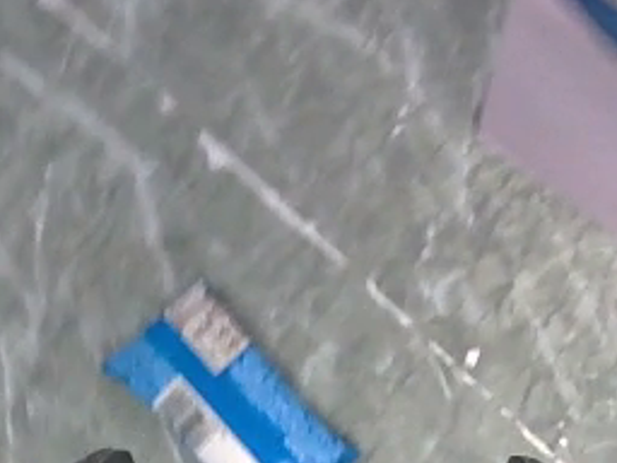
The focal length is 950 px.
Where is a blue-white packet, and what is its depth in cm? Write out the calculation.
Position in the image: (194, 367)
Edges: (190, 457), (280, 376)
Size in pixels = √((280 - 190)² + (457 - 376)²) = 121 px
Physical size ≈ 5.6 cm
Depth = focal length × physical size / size in pixels = 950 × 5.6 / 121 = 44.0 cm
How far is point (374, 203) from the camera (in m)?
0.473
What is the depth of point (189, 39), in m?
0.482
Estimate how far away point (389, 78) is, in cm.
48.2
